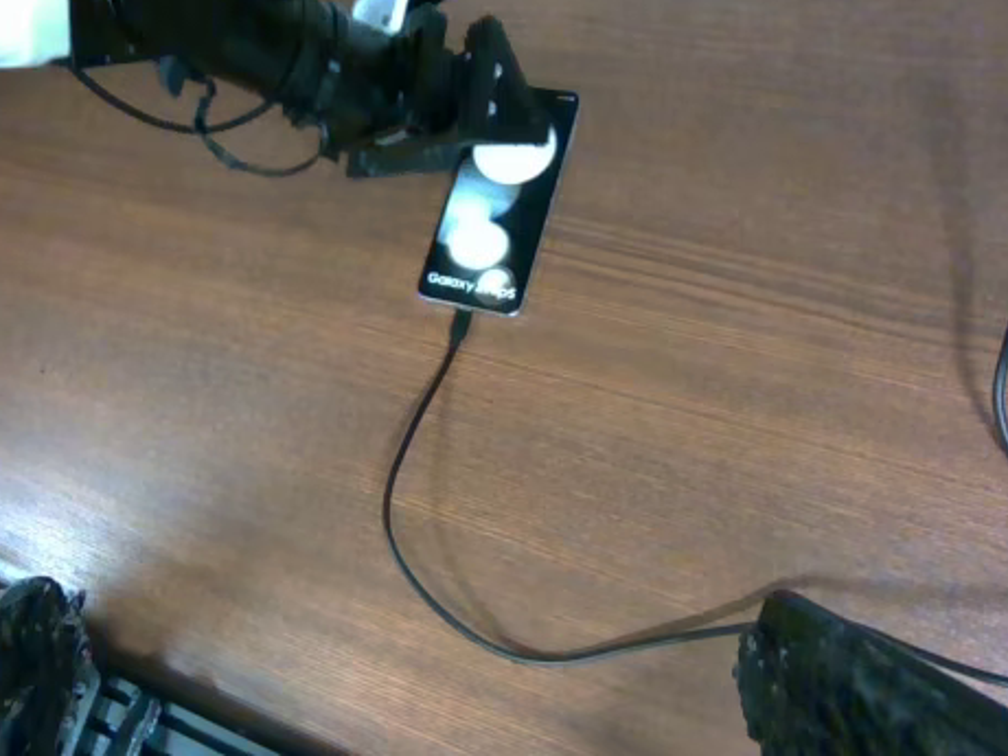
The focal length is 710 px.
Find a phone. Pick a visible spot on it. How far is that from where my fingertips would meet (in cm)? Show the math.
Where the fingertips would meet: pixel (415, 620), depth ~ 9.5 cm
Phone: pixel (483, 253), depth ~ 47.2 cm
Forward = object depth - fingertip depth = 47.2 - 9.5 = 37.7 cm
Right of the fingertips ~ 4.4 cm
Down from the fingertips ~ -10.5 cm
Distance = sqrt(forward**2 + right**2 + down**2) = sqrt(37.7**2 + 4.4**2 + (-10.5)**2) = 39.4 cm
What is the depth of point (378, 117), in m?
0.380
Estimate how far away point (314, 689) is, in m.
0.422
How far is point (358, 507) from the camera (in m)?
0.447
